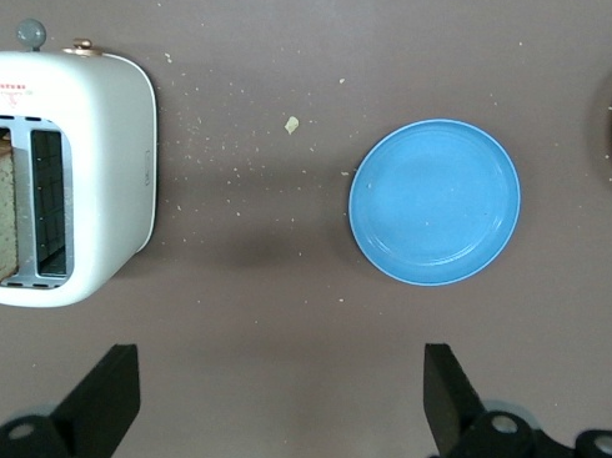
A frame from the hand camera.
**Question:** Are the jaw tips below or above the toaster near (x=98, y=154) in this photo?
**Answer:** below

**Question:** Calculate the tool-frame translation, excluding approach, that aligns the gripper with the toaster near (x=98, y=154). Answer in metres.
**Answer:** left by 0.172 metres, up by 0.055 metres

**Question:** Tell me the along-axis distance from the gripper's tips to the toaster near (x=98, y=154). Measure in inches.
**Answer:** roughly 9.7 inches

